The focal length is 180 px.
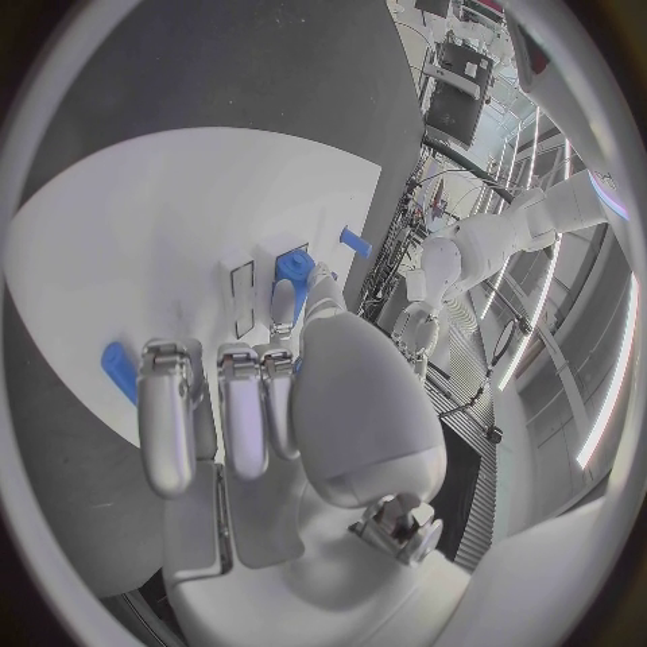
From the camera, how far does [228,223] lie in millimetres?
98

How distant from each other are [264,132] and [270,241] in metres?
0.066

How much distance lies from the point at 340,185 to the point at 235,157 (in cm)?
13.1

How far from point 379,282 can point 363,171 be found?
0.592 meters

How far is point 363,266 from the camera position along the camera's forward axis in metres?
0.488

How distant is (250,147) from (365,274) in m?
0.534

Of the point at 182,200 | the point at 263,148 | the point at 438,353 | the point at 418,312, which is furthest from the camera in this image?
the point at 438,353

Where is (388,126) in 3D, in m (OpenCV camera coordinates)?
(0.109, -0.242, 0.203)

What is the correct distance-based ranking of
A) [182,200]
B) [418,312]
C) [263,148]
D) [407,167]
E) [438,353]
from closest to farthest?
[182,200], [263,148], [418,312], [407,167], [438,353]

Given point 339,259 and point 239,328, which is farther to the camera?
point 339,259

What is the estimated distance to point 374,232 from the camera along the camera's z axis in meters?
0.406

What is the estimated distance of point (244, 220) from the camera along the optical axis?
4.22 inches

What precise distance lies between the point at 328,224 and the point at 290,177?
3.31 inches

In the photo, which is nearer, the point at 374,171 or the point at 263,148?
the point at 263,148

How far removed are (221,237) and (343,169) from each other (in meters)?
0.143

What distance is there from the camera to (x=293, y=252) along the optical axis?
14.2 cm

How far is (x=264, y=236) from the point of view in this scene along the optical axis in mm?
129

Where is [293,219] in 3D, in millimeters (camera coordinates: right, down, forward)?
(-21, -71, 146)

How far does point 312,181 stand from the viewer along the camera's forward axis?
140mm

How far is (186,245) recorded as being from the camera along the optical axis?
0.082 metres

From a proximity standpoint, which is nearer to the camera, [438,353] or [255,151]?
[255,151]

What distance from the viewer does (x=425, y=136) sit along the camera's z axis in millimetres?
390

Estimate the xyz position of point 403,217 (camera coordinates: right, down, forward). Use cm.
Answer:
(32.0, -31.4, 58.9)
